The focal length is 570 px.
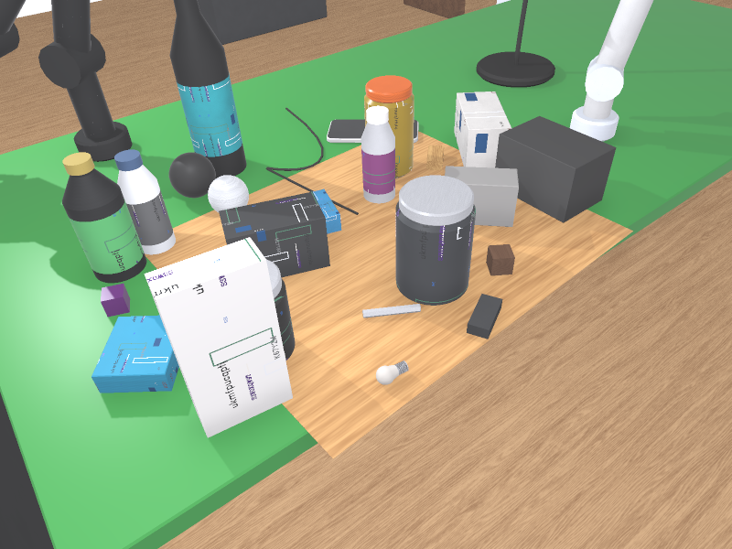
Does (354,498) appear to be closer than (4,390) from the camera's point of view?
No

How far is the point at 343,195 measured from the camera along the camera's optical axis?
0.86 m

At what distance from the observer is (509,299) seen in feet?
2.21

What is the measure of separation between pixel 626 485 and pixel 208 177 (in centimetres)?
108.2

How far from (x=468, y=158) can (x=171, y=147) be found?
1.663 ft

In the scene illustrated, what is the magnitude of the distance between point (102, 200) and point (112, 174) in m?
0.30

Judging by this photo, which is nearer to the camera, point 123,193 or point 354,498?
point 123,193

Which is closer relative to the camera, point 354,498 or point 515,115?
point 515,115

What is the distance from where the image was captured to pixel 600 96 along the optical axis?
906 mm

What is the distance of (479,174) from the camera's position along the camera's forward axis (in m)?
0.76

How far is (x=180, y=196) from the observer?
34.35 inches

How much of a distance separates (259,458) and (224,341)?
12.1 centimetres

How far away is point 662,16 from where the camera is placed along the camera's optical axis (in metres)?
1.42

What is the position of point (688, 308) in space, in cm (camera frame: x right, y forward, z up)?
(92.9, 165.5, -9.9)

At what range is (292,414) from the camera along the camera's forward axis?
561 millimetres

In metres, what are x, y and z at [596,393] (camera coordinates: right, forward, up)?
(0.577, 1.441, -0.299)

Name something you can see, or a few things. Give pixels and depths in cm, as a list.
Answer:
- bottle (145, 203): 71.5 cm
- ball (191, 175): 82.1 cm
- jar (434, 239): 60.0 cm

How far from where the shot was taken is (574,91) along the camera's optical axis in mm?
1108
